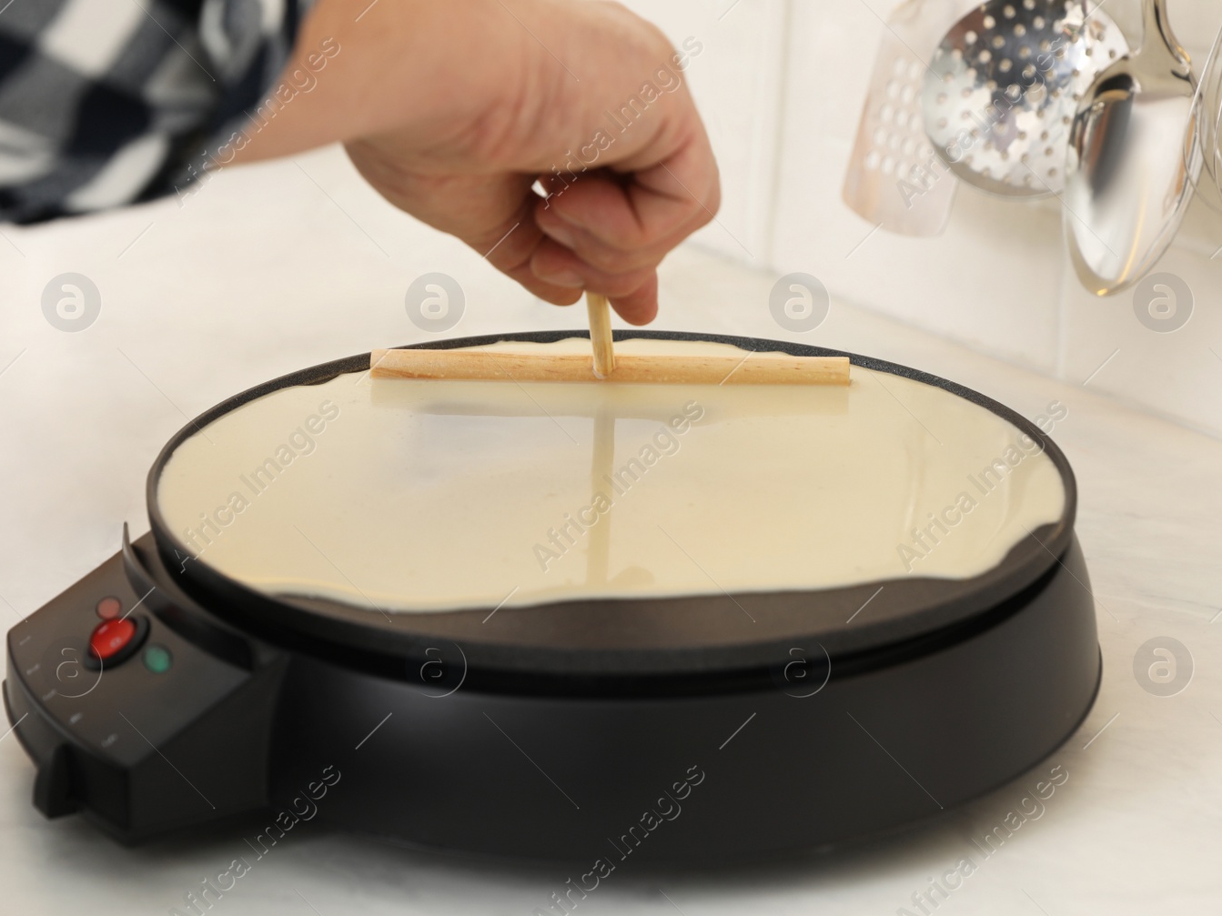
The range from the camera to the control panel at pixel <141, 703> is 0.687 metres.
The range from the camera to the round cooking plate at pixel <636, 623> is 0.681 metres.
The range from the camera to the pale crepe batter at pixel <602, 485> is 0.778 metres.
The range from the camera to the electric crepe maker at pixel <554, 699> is 0.664 metres.
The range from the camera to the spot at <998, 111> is 1.007 metres.
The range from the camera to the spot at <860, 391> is 0.875 metres.
